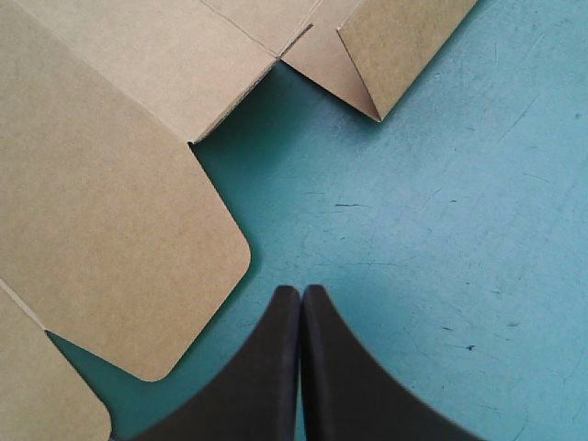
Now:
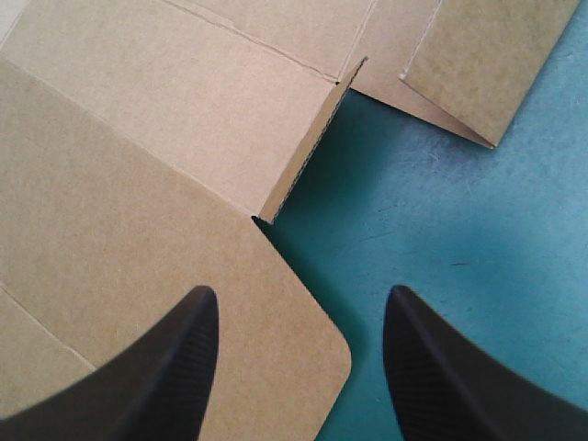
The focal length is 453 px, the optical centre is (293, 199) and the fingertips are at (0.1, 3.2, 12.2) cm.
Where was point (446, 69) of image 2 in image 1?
[364, 38]
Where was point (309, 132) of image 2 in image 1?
[247, 87]
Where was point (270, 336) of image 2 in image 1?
[183, 242]
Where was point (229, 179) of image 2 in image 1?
[173, 110]
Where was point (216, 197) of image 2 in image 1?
[158, 122]
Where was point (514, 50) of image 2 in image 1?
[404, 48]
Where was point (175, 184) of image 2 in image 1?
[121, 105]
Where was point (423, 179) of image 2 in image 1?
[327, 141]
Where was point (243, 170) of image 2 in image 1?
[187, 105]
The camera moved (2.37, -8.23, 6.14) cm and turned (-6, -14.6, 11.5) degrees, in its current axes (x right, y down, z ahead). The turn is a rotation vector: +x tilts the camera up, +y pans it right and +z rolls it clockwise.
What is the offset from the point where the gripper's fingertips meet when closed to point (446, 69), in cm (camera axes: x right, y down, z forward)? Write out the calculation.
Match in image 1: (364, 38)
Lens distortion: small
With the camera's turn undone = (364, 38) rotated by (6, 14.6, -11.5) degrees = (452, -56)
Parallax in y = -56 - 69 = -125 px
Pixels from centre = -56 - 199 = -255 px
Depth = (focal length * move down - pixels from centre * move ahead) / parallax = (453 * (-8.23) - (-255) * 6.14) / (-125) = (-3728.19 - (-1565.7)) / (-125) = -2162.49 / (-125) = 17.3 cm
Right of the camera = (x - centre x) * depth / focal length = (446 - 293) * 17.3 / 453 = 5.8 cm
Down from the camera = (y - centre y) * depth / focal length = (69 - 199) * 17.3 / 453 = -5.0 cm
Offset = (right, down, depth) - fingertips = (5.8, -5.0, 17.3) - (0.1, 3.2, 12.2) = (5.7, -8.2, 5.1) cm
Is that point where the fingertips would close? no
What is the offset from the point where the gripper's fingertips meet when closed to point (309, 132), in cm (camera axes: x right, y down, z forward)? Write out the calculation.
Match in image 1: (247, 87)
Lens distortion: small
With the camera's turn undone = (247, 87) rotated by (6, 14.6, -11.5) degrees = (336, 35)
Parallax in y = 35 - 132 = -97 px
Pixels from centre = 35 - 199 = -164 px
Depth = (focal length * move down - pixels from centre * move ahead) / parallax = (453 * (-8.23) - (-164) * 6.14) / (-97) = (-3728.19 - (-1006.96)) / (-97) = -2721.23 / (-97) = 28.1 cm
Right of the camera = (x - centre x) * depth / focal length = (309 - 293) * 28.1 / 453 = 1.0 cm
Down from the camera = (y - centre y) * depth / focal length = (132 - 199) * 28.1 / 453 = -4.2 cm
Offset = (right, down, depth) - fingertips = (1.0, -4.2, 28.1) - (0.1, 3.2, 12.2) = (0.9, -7.4, 15.9) cm
Is that point where the fingertips would close? no
